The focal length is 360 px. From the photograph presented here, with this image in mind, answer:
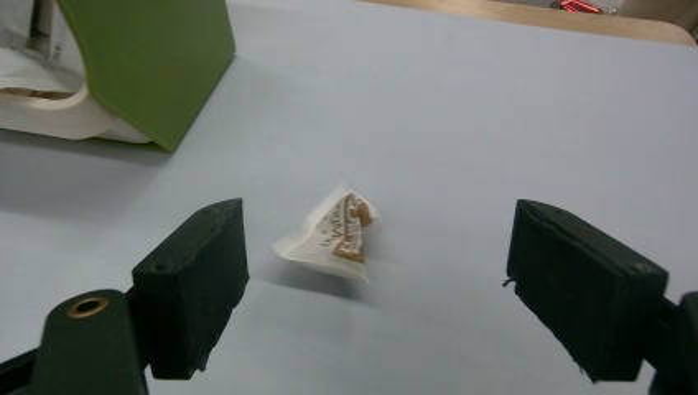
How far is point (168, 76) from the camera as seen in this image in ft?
0.670

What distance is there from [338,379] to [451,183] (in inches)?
4.99

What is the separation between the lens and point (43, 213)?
195 mm

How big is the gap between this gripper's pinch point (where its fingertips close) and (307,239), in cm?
7.3

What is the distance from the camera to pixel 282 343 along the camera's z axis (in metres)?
0.157

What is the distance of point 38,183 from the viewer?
20.7 cm

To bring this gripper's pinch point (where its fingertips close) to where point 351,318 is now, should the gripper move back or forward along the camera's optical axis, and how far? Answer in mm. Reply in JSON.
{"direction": "forward", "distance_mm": 52}

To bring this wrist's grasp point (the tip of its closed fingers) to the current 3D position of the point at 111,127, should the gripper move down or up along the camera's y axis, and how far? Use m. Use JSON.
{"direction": "up", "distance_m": 0.041}

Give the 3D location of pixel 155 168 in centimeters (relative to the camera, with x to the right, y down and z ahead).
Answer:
(-11.7, -1.7, 21.6)

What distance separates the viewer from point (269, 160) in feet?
0.732

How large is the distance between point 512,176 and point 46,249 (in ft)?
0.858

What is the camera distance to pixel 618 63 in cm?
30.4

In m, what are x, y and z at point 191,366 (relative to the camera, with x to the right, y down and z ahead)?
(-0.030, 0.032, 0.068)

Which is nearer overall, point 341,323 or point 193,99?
point 341,323

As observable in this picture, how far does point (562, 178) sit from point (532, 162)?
2.0cm

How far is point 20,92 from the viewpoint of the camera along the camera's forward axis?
0.502 ft

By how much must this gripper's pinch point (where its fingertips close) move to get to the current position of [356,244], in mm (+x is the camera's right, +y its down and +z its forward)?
(-5, 16, 57)

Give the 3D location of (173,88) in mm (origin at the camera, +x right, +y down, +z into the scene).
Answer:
(-103, -64, 210)

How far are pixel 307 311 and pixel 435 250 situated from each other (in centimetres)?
7.3

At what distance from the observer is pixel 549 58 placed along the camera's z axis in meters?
0.306

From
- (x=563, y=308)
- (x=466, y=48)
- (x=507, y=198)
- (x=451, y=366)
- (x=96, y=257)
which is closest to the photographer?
(x=563, y=308)

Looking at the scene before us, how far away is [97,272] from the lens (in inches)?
6.85

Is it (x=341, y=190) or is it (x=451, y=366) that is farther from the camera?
(x=341, y=190)

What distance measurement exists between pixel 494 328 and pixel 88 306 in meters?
0.157

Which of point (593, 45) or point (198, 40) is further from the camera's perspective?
point (593, 45)

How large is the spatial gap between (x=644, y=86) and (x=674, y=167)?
0.092 metres

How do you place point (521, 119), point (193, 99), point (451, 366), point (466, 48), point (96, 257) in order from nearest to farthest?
1. point (451, 366)
2. point (96, 257)
3. point (193, 99)
4. point (521, 119)
5. point (466, 48)
